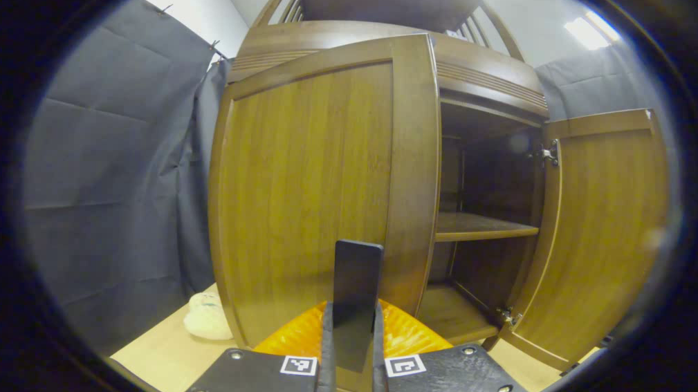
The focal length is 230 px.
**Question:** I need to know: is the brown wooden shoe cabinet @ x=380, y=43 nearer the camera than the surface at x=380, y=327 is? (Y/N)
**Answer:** N

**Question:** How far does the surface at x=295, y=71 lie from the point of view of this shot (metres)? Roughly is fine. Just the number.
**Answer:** 0.19

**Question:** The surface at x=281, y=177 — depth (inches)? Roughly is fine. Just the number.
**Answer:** 8

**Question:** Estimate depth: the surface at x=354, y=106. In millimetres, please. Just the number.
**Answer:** 165

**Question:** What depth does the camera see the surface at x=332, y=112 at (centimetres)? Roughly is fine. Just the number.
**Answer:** 17

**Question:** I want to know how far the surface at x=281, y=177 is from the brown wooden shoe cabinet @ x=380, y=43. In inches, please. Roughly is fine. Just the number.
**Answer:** 6

